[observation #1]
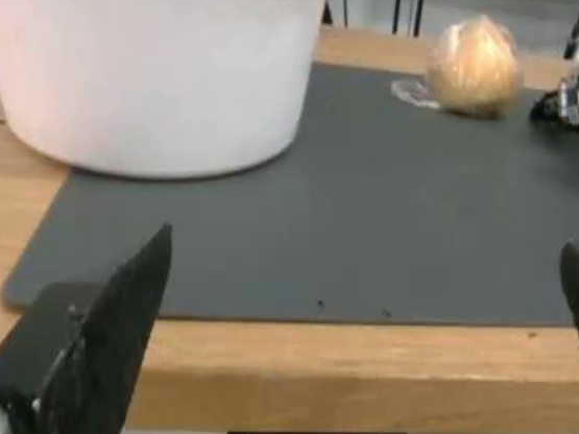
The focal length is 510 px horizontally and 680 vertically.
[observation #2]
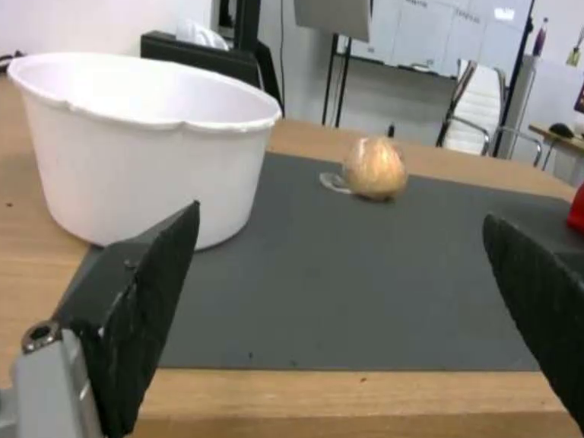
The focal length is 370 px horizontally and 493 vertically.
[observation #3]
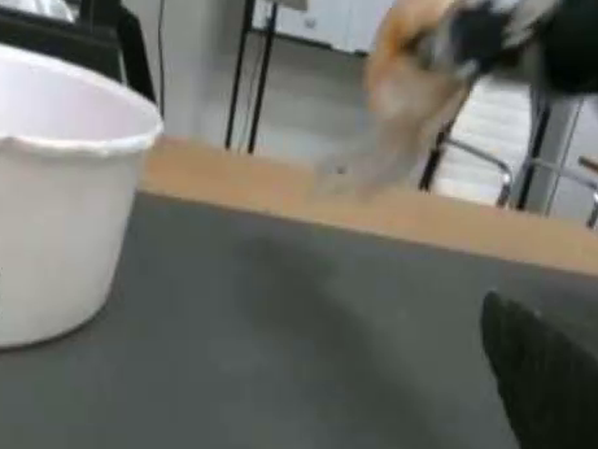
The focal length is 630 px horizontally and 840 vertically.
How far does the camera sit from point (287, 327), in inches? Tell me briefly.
Around 17.4 inches.
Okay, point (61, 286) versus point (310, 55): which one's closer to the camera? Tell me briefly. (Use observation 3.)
Point (61, 286) is in front.
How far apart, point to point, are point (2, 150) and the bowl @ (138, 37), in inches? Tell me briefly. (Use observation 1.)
roughly 4.6 inches
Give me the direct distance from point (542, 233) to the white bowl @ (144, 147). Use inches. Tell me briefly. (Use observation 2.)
That's roughly 21.7 inches.
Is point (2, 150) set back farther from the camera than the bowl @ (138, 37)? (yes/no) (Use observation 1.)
yes
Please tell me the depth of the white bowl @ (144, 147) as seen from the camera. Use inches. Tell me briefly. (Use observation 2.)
I'd estimate 10.4 inches.
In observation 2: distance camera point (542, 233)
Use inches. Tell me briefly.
It's roughly 21.0 inches from the lens.
